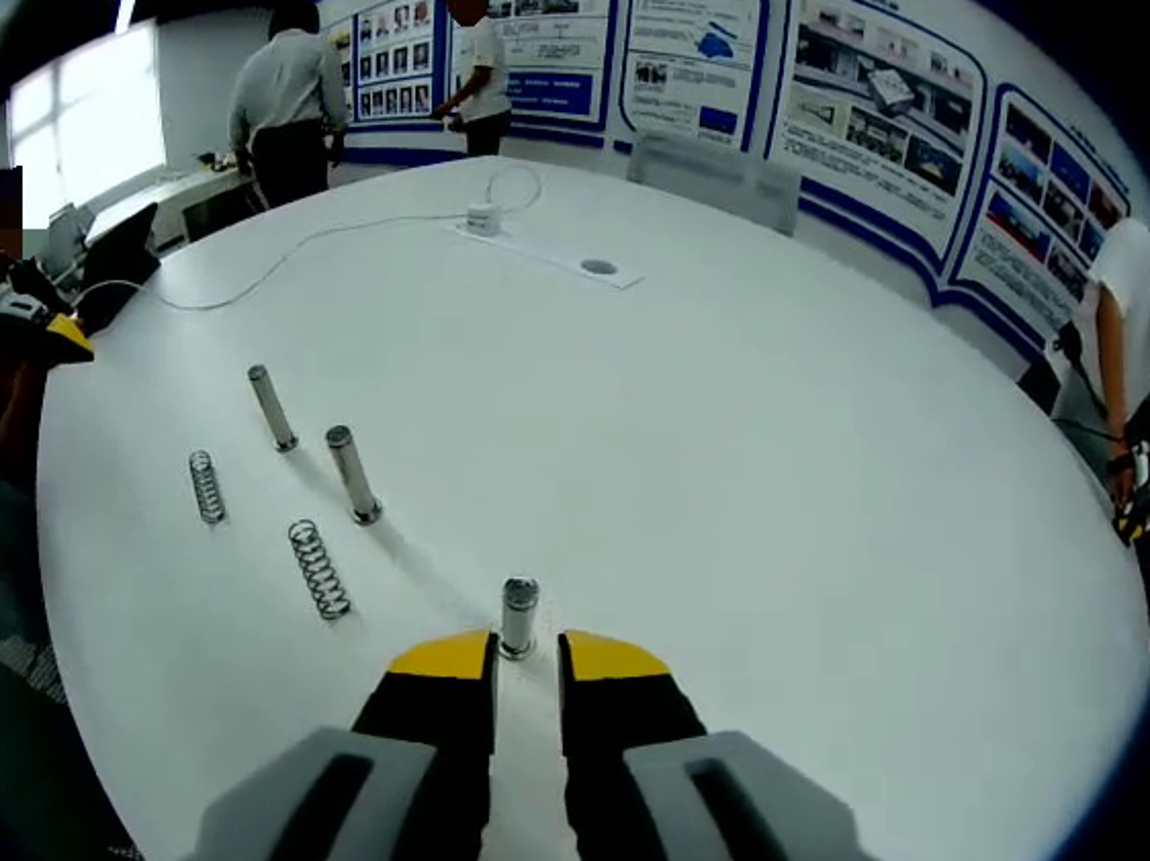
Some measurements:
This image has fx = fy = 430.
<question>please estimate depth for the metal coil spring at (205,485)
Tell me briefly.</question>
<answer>It's 0.203 m away.</answer>
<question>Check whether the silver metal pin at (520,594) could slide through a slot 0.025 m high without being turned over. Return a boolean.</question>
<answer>False</answer>
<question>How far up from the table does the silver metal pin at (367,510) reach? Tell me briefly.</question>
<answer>It's 0.058 m tall.</answer>
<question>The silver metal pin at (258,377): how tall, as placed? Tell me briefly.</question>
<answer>It's 0.056 m tall.</answer>
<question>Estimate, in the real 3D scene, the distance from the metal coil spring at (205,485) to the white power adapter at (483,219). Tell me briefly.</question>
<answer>It's about 0.433 m.</answer>
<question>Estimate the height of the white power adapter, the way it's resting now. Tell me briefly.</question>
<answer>It's 0.035 m tall.</answer>
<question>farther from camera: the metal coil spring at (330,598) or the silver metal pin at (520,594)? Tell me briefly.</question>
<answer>That's the metal coil spring.</answer>
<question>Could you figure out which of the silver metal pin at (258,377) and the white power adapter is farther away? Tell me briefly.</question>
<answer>My answer is the white power adapter.</answer>
